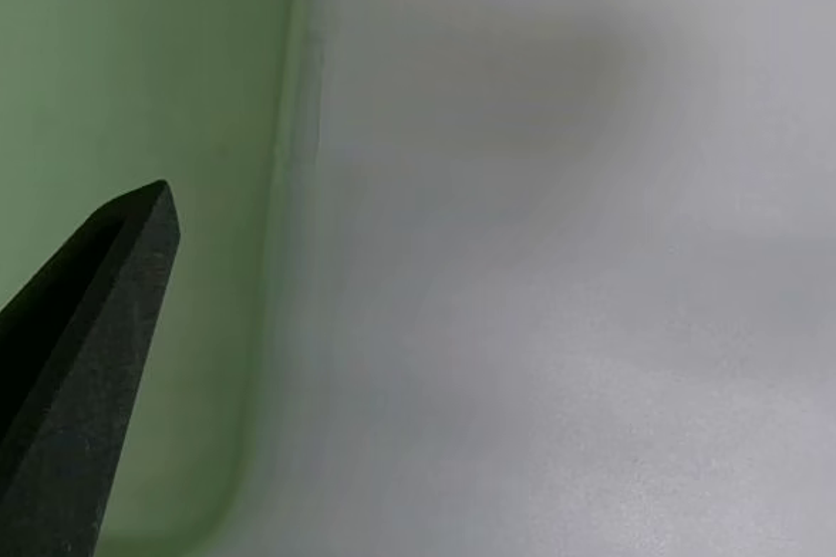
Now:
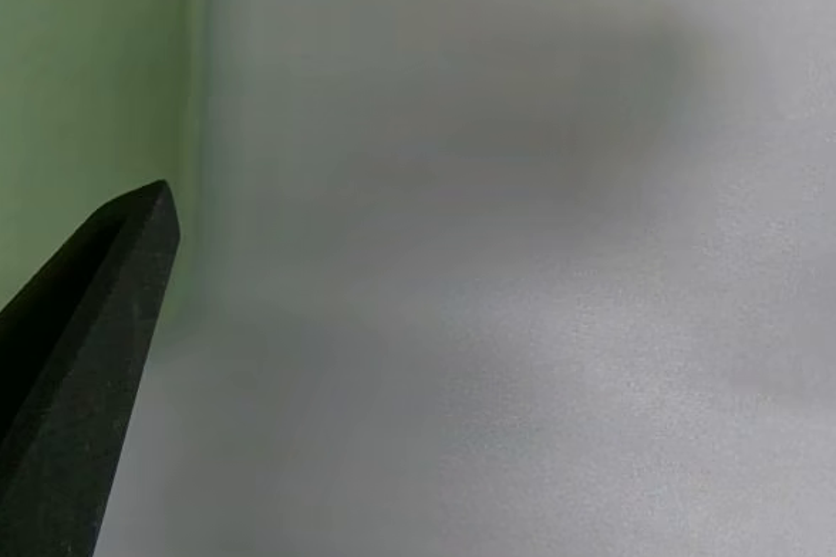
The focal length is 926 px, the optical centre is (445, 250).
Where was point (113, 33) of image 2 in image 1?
[193, 275]
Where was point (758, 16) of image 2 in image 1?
[732, 288]
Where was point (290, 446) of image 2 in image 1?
out of view
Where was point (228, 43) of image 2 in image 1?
[289, 288]
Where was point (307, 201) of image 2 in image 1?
[349, 421]
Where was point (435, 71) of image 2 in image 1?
[463, 320]
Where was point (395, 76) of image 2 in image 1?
[429, 322]
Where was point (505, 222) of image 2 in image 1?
[516, 447]
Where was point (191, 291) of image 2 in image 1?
[243, 493]
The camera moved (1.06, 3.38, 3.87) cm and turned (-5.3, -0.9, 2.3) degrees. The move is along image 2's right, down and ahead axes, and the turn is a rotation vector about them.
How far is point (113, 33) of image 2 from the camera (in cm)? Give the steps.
Same point in image 1: (193, 275)
Lens distortion: small
With the camera's turn undone = (193, 275) rotated by (5.3, 0.9, -2.3) degrees = (208, 199)
Shift in y = 199 - 33 = 166 px
Pixels from centre = 199 - 250 = -51 px
Depth = (focal length * move down - pixels from centre * move ahead) / shift = (926 * 3.38 - (-51) * 3.87) / 166 = (3129.88 - (-197.37)) / 166 = 3327.25 / 166 = 20.0 cm
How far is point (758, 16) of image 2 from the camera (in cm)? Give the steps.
Same point in image 1: (732, 288)
Lens distortion: small
With the camera's turn undone = (732, 288) rotated by (5.3, 0.9, -2.3) degrees = (748, 190)
Shift in y = 190 - 16 = 174 px
Pixels from centre = 190 - 250 = -60 px
Depth = (focal length * move down - pixels from centre * move ahead) / shift = (926 * 3.38 - (-60) * 3.87) / 174 = (3129.88 - (-232.2)) / 174 = 3362.08 / 174 = 19.3 cm
